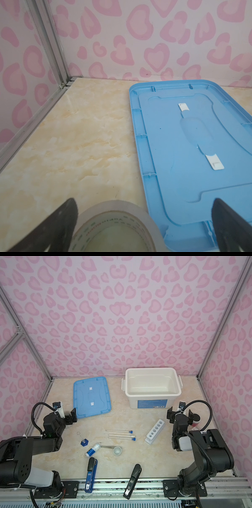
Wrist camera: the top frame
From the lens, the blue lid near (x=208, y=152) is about 22.6 centimeters away.
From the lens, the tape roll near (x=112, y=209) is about 14.2 centimeters away.
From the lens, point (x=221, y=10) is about 31.0 centimeters away.
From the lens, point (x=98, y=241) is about 16.1 centimeters away.
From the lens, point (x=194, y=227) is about 15.8 centimeters away.
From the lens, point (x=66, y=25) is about 39.9 centimeters away.
